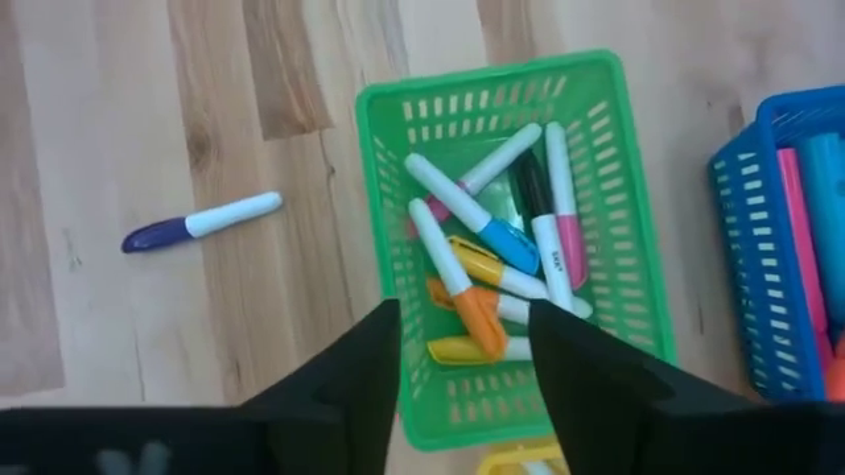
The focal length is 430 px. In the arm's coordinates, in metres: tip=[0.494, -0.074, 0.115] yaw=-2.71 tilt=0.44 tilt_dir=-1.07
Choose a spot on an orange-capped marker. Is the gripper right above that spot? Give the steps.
Orange-capped marker: pixel (485, 329)
Going straight down, the gripper lands at: (451, 293)
Error right in the image ≈ 0.017 m
Error up in the image ≈ -0.018 m
Image right, in the arm's axes = (cos(yaw), sin(yaw)) = (cos(-2.71), sin(-2.71)) = (-0.908, -0.418)
Image up, in the arm's axes = (-sin(yaw), cos(yaw)) = (0.418, -0.908)
Move = error right * image right + error up * image up = 0.017 * (-0.908, -0.418) + (-0.018) * (0.418, -0.908) = (-0.023, 0.009) m
Goal = tip + move = (0.494, -0.074) + (-0.023, 0.009) = (0.471, -0.065) m
Distance to move = sqrt((-0.023)^2 + 0.009^2) = 0.025 m
Lined up (within 0.02 m)? 0.025 >= 0.02, so no
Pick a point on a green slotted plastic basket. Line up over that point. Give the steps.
Green slotted plastic basket: pixel (444, 116)
Going straight down, the gripper lands at: (451, 293)
Error right in the image ≈ -0.004 m
Error up in the image ≈ 0.085 m
Image right, in the arm's axes = (cos(yaw), sin(yaw)) = (cos(-2.71), sin(-2.71)) = (-0.908, -0.418)
Image up, in the arm's axes = (-sin(yaw), cos(yaw)) = (0.418, -0.908)
Move = error right * image right + error up * image up = -0.004 * (-0.908, -0.418) + 0.085 * (0.418, -0.908) = (0.039, -0.076) m
Goal = tip + move = (0.494, -0.074) + (0.039, -0.076) = (0.533, -0.150) m
Distance to move = sqrt(0.039^2 + (-0.076)^2) = 0.085 m
Lined up before moving (within 0.02 m)? 0.085 >= 0.02, so no
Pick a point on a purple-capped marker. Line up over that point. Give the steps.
Purple-capped marker: pixel (172, 231)
Going straight down, the gripper lands at: (451, 293)
Error right in the image ≈ -0.151 m
Error up in the image ≈ 0.031 m
Image right, in the arm's axes = (cos(yaw), sin(yaw)) = (cos(-2.71), sin(-2.71)) = (-0.908, -0.418)
Image up, in the arm's axes = (-sin(yaw), cos(yaw)) = (0.418, -0.908)
Move = error right * image right + error up * image up = -0.151 * (-0.908, -0.418) + 0.031 * (0.418, -0.908) = (0.150, 0.035) m
Goal = tip + move = (0.494, -0.074) + (0.150, 0.035) = (0.644, -0.039) m
Distance to move = sqrt(0.150^2 + 0.035^2) = 0.154 m
Lined up before moving (within 0.02 m)? 0.154 >= 0.02, so no
